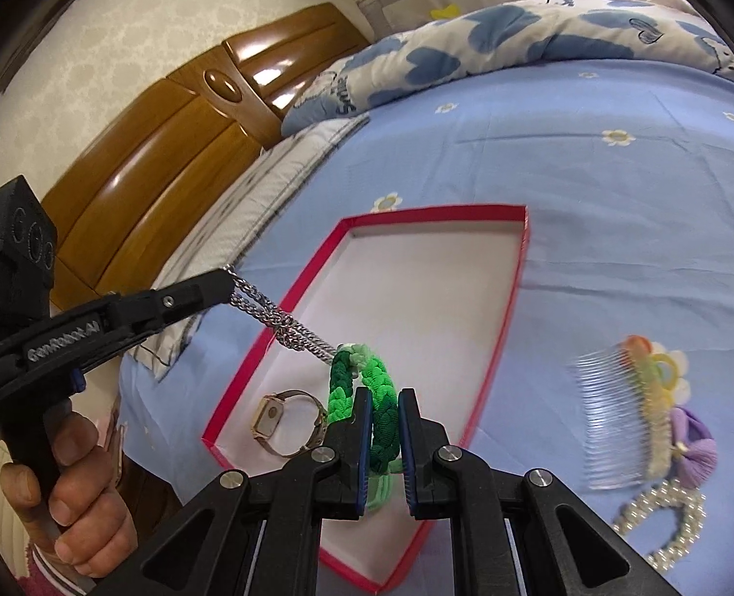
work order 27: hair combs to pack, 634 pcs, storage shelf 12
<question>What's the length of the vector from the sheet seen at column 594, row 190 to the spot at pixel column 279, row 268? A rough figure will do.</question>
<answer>16 in.</answer>
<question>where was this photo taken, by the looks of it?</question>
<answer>it looks like a bedroom, with things laid out on a bed.</answer>
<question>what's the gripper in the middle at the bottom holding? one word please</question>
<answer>bracelet</answer>
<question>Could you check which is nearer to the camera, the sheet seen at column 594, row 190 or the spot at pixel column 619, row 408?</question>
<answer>The spot at pixel column 619, row 408.</answer>
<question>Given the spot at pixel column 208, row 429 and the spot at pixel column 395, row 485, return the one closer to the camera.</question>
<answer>The spot at pixel column 395, row 485.</answer>
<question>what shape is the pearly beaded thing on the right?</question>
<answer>it's a round ring.</answer>
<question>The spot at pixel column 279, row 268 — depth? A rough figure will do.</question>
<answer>16 in.</answer>
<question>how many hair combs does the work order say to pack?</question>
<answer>it says to pack 634 pcs.</answer>
